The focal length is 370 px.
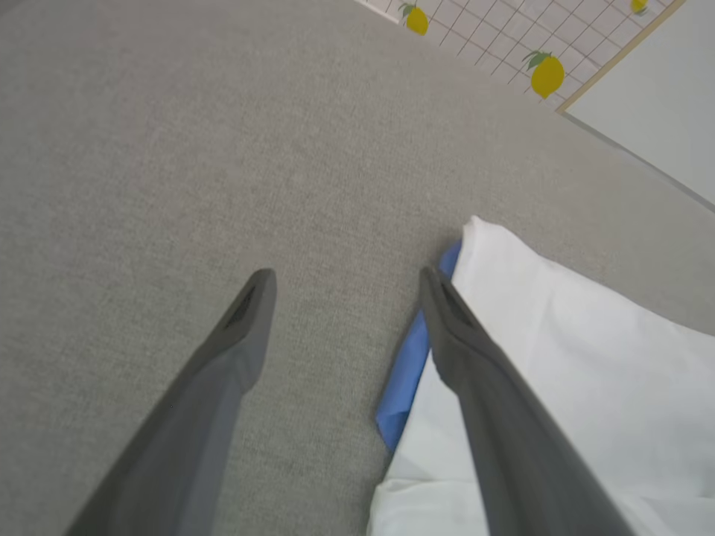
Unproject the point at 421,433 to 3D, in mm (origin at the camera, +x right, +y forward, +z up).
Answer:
(32, 187, -82)

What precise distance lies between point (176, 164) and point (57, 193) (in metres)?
0.060

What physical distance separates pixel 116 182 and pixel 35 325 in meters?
0.080

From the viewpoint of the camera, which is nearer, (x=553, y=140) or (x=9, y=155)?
(x=9, y=155)

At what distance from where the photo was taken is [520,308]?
9.08 inches

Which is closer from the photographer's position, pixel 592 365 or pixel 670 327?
pixel 592 365

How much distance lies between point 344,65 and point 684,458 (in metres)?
0.373

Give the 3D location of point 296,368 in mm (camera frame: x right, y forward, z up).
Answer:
(-30, 182, -50)

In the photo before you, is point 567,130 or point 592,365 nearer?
point 592,365

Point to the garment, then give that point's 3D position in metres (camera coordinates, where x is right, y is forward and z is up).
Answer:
(604, 356), at (0.160, 0.247, -0.058)

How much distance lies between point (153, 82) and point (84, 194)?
0.092 metres

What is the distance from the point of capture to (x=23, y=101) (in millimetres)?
180

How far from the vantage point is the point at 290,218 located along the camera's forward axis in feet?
0.708

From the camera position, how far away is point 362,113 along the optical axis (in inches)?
10.96

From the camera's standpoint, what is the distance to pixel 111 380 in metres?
0.148

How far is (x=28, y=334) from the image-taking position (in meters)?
0.141

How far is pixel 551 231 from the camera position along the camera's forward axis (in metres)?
0.308

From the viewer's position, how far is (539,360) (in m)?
0.227
